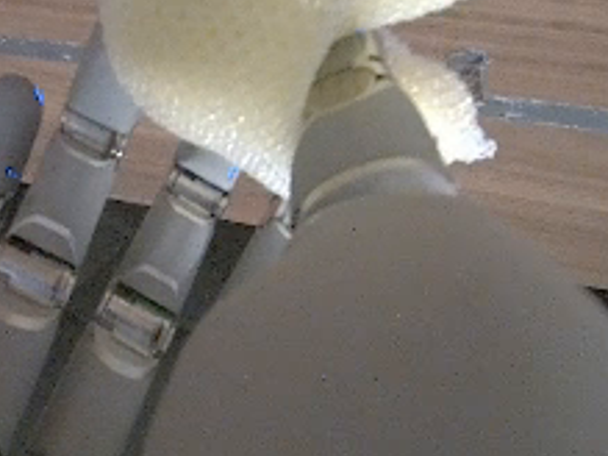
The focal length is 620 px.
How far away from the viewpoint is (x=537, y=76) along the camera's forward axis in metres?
0.264

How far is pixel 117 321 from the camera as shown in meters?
0.113

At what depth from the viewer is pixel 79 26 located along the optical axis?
0.832ft

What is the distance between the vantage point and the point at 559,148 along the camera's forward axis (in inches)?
12.64

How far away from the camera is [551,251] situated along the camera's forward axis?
48.6 cm

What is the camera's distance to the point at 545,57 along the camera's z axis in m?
0.251

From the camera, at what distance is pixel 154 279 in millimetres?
119

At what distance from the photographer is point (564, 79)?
0.264 meters

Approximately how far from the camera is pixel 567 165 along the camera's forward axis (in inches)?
13.30

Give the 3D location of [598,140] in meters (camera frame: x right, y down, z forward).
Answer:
(0.111, -0.030, 0.311)

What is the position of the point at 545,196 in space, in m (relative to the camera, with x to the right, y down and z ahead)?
(0.115, -0.012, 0.382)
